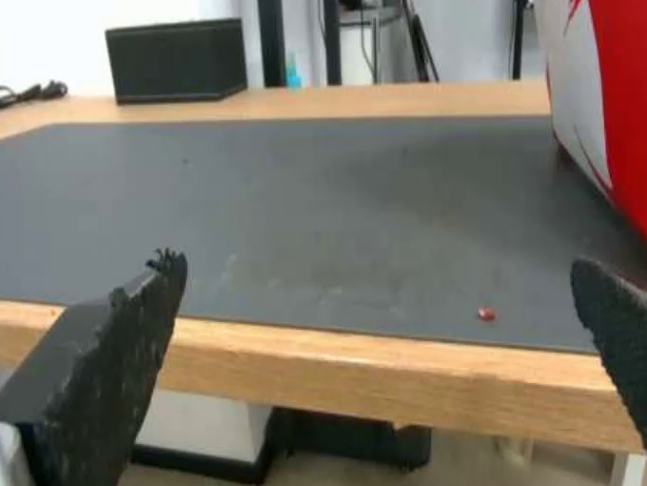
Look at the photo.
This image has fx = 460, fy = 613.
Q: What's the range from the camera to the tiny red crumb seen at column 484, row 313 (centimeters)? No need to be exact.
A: About 23cm
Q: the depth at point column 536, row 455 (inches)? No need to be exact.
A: About 46in
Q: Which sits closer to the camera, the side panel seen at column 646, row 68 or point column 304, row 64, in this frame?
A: The side panel seen at column 646, row 68
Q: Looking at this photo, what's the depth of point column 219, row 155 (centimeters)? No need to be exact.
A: About 50cm
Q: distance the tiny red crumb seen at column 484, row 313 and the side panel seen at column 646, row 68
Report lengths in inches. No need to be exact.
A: About 4in
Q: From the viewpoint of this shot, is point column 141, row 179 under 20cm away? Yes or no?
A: No
